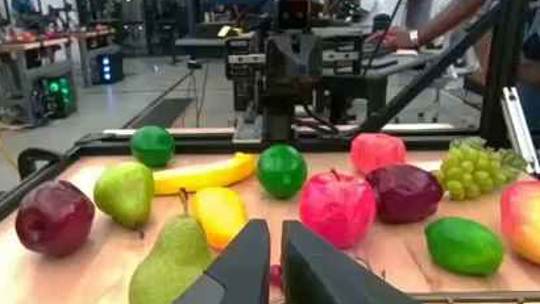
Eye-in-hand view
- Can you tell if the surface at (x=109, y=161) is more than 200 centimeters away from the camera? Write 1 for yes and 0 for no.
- 0
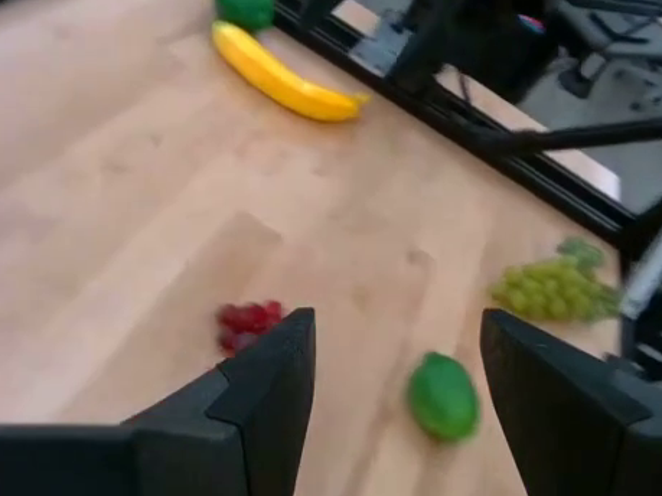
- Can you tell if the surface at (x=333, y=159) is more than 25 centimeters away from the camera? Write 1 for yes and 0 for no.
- 1
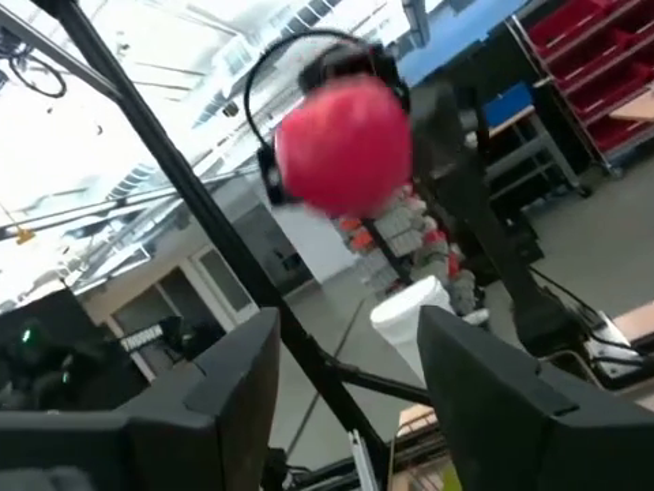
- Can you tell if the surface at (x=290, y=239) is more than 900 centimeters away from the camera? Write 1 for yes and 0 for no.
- 0
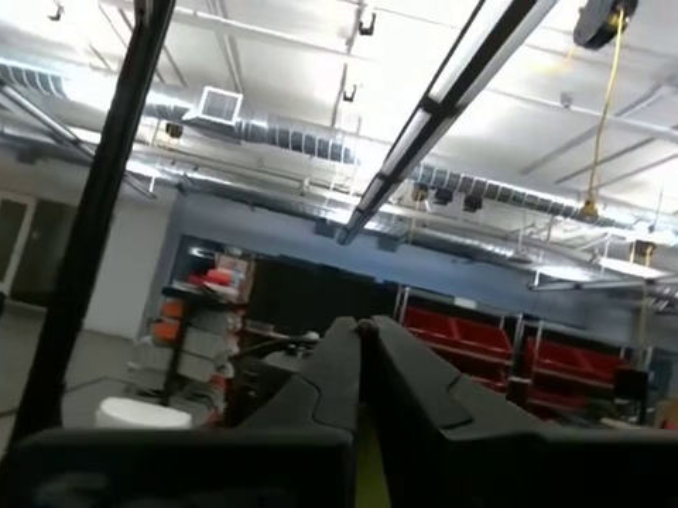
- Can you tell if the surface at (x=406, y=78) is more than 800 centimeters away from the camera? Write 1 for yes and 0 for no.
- 0
